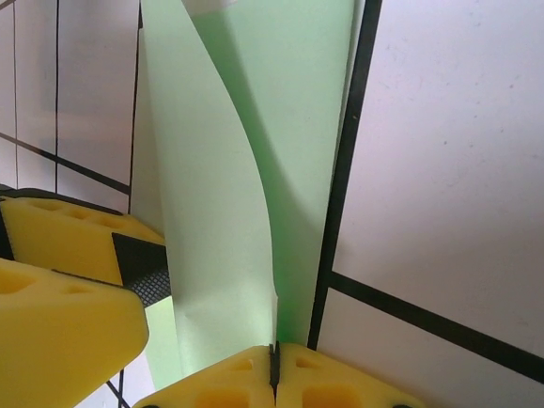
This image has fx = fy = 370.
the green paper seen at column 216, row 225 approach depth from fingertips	0.028 meters
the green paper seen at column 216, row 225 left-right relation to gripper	left
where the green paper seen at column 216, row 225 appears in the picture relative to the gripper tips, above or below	above
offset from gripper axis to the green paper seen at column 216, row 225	left by 0.017 meters; up by 0.026 meters
